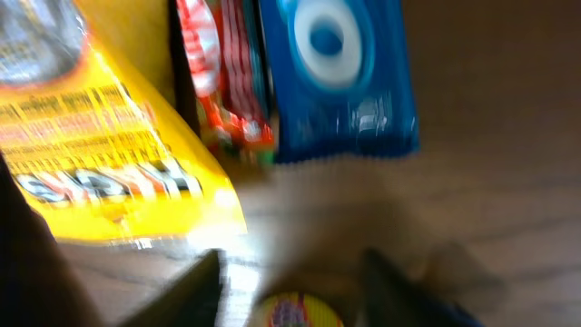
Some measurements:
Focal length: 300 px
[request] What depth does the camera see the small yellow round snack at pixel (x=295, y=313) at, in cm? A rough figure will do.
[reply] 15 centimeters
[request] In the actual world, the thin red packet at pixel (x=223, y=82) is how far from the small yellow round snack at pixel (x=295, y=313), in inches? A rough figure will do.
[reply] 5 inches
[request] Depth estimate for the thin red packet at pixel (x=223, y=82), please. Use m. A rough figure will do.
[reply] 0.11 meters
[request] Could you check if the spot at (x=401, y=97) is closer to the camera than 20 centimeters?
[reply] yes
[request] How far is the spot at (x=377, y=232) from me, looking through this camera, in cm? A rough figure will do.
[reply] 14 centimeters
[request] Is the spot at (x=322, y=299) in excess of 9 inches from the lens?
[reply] no
